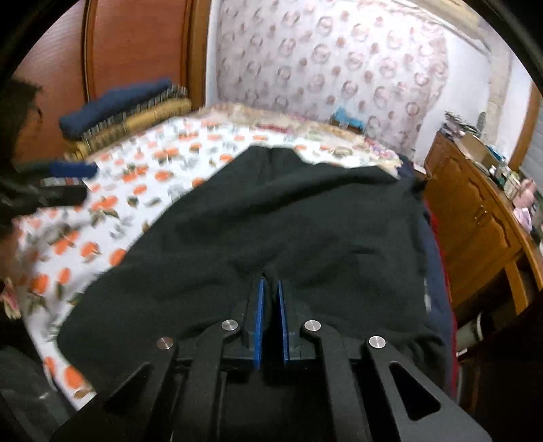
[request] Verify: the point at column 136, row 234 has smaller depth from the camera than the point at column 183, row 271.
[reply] No.
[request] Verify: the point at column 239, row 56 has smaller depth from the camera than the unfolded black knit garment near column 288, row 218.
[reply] No.
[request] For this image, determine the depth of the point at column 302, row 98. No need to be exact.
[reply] That's 6 ft.
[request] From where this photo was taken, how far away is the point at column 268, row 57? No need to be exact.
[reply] Around 5 ft.
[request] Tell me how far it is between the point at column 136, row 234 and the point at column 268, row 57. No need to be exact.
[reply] Straight line: 7 ft.
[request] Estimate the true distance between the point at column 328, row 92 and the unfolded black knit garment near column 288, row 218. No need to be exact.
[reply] Around 6 ft, point to point.
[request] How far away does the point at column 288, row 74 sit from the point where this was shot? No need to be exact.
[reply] Roughly 5 ft from the viewpoint.
